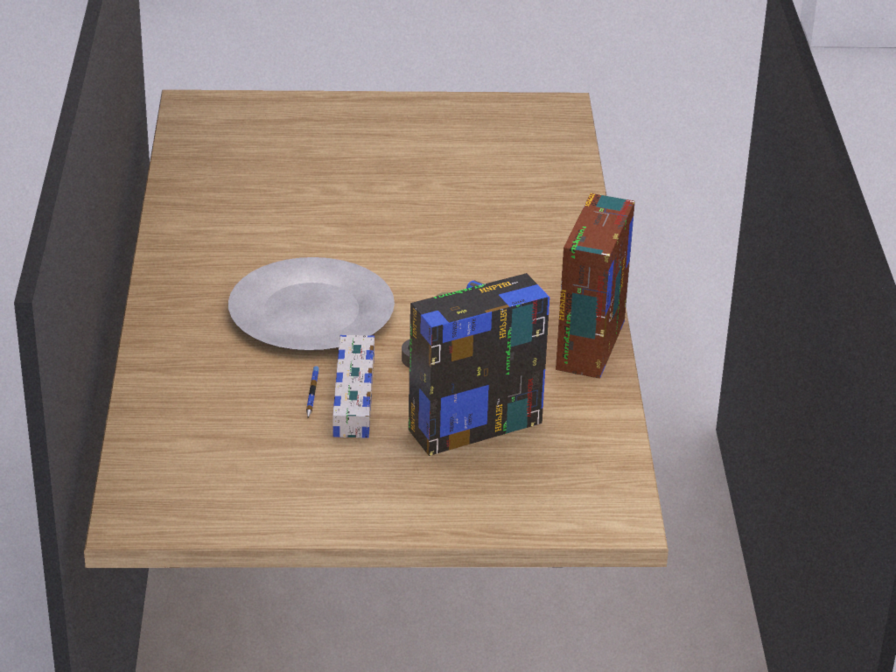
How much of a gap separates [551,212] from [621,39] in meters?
2.13

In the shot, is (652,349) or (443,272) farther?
(652,349)

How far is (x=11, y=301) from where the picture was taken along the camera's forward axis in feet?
14.07

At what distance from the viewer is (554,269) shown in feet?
10.24

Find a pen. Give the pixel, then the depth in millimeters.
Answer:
(312, 390), 2850 millimeters

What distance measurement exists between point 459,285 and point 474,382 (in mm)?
384

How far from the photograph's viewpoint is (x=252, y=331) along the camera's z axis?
2949 millimetres

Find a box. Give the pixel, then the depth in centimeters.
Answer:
(353, 387), 281.0 centimeters

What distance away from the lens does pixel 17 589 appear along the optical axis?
3.59 metres

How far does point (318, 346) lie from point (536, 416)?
329 mm

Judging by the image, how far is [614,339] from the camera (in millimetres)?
2957

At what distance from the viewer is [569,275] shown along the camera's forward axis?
2822mm

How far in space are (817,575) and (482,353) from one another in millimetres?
704

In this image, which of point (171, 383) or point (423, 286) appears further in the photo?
point (423, 286)

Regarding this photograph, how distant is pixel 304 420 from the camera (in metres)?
2.81

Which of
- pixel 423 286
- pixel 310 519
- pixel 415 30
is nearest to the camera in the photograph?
pixel 310 519

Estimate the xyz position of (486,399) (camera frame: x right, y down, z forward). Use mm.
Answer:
(49, 81, 2744)

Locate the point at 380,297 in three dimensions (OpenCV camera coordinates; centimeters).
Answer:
(-9.6, -5.5, 302.8)

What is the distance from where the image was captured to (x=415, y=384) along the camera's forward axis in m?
2.73
